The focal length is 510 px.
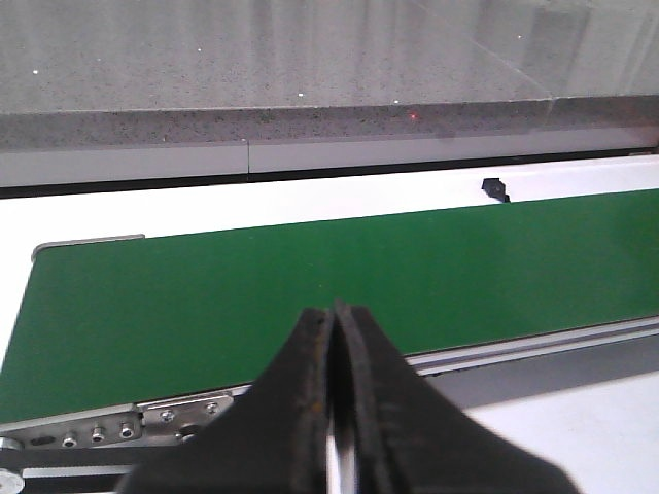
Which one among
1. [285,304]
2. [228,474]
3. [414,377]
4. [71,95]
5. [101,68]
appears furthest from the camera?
[101,68]

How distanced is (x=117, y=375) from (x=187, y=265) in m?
0.103

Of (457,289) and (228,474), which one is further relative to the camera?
(457,289)

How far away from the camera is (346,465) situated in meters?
0.105

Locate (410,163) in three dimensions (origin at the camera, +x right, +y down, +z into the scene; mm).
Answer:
(105, -83, 666)

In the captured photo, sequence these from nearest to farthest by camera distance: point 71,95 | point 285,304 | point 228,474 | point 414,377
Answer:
point 228,474, point 414,377, point 285,304, point 71,95

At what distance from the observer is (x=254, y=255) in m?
0.400

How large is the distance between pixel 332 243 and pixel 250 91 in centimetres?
26.2

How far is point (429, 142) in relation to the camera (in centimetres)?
62.6

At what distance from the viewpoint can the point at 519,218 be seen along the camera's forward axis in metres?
0.468

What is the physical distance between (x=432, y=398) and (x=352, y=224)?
37.0 centimetres

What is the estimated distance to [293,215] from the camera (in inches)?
22.25

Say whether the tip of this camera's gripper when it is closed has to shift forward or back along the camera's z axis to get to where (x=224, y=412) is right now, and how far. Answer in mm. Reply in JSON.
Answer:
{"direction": "back", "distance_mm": 46}

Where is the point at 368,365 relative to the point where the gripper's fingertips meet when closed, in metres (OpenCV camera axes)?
(0.007, -0.010, -0.032)

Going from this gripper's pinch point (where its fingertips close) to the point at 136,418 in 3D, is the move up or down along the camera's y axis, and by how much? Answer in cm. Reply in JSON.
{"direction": "down", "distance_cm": 7.5}

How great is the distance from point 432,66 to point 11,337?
60.0 centimetres

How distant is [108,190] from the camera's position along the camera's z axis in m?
0.579

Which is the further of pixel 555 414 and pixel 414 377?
pixel 555 414

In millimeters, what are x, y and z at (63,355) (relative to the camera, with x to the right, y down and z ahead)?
(-162, 79, 312)

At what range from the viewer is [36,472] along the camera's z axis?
0.259 metres

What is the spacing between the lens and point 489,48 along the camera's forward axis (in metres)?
0.801

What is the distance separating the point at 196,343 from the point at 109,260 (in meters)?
0.109

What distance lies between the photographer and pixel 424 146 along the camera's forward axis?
628 mm

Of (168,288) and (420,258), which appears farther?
(420,258)

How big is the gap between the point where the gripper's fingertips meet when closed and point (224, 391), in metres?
0.206

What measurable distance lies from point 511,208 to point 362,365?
0.432m

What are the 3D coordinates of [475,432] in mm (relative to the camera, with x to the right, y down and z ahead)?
(18, 26, 64)
